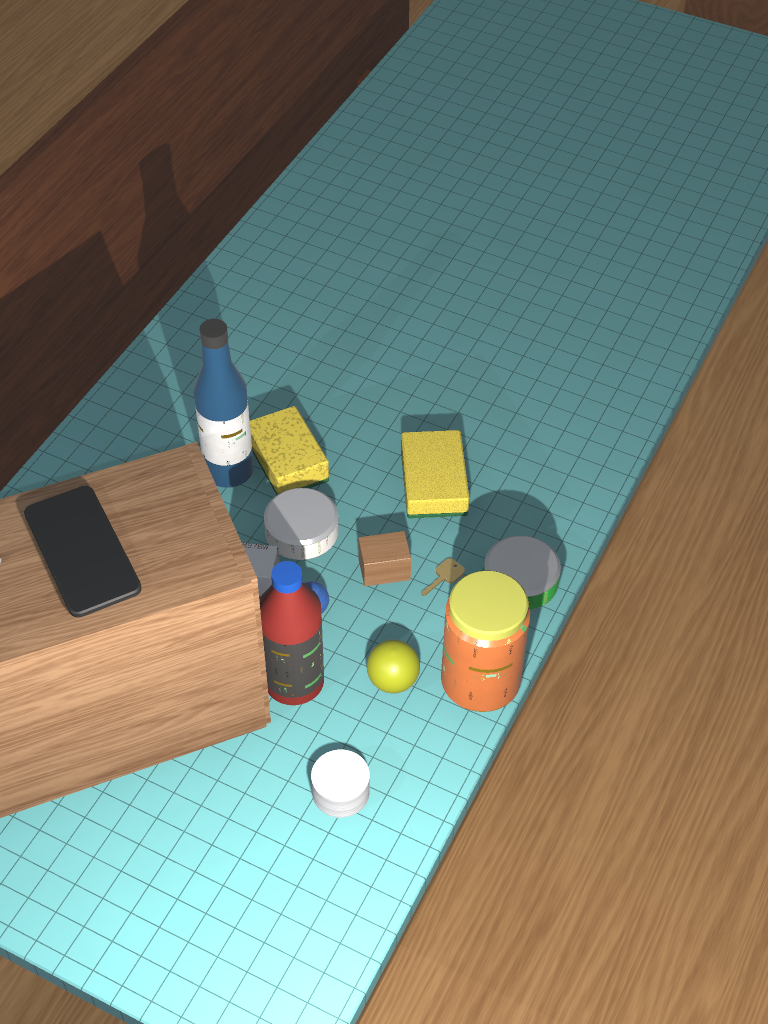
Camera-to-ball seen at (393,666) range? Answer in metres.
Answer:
1.55
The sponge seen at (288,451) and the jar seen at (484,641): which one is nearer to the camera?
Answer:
jar
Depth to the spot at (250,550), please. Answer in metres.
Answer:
1.67
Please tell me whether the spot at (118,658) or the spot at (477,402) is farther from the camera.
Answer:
spot at (477,402)
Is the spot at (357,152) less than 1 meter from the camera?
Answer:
no
